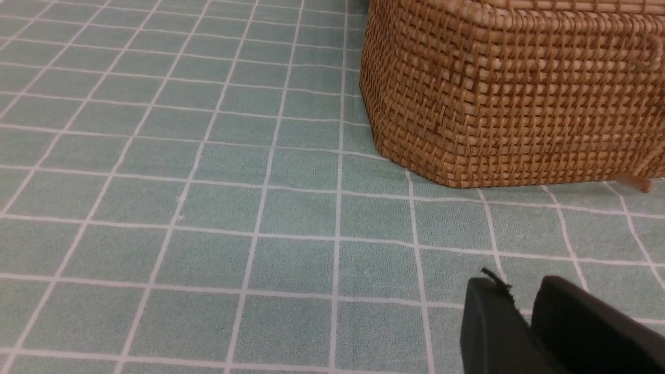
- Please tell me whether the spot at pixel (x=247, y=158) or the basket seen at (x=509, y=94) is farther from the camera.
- The spot at pixel (x=247, y=158), it's more distant.
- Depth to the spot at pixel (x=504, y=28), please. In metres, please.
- 0.25 m from the camera.
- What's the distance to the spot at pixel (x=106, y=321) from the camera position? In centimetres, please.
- Roughly 23 cm from the viewpoint.
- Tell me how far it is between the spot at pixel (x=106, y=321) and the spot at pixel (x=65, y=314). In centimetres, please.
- It comes to 2 cm.
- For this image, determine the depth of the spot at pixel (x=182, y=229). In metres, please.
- It's 0.28 m away.
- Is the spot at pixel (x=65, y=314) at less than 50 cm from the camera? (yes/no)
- yes
